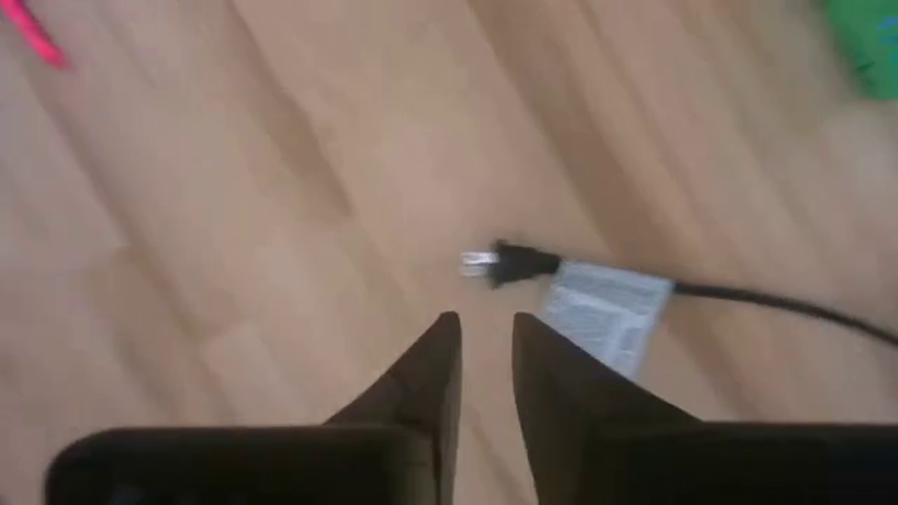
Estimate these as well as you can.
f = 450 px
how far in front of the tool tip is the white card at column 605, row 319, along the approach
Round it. approx. 12 centimetres
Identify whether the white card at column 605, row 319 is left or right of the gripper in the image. right
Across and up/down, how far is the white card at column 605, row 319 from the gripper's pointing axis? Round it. right: 8 centimetres, down: 6 centimetres
